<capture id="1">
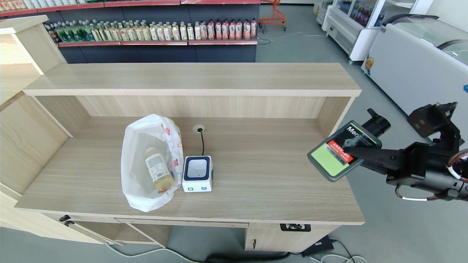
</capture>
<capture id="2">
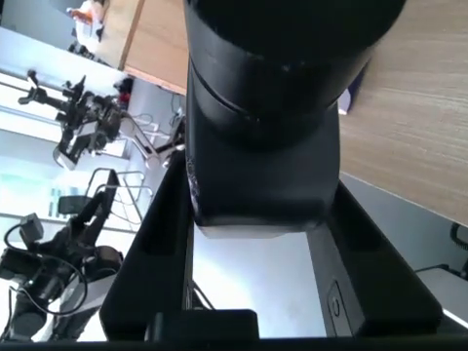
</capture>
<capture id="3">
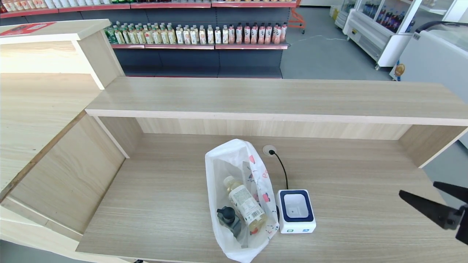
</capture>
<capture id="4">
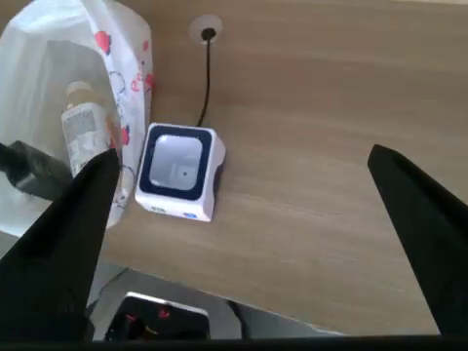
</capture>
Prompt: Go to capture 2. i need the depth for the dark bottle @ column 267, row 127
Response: about 0.069 meters

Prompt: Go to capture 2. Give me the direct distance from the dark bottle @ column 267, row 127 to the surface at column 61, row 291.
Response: about 0.704 meters

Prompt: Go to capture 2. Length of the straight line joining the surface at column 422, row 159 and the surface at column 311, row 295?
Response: about 1.167 meters

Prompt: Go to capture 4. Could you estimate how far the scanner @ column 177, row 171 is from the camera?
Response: about 0.392 meters

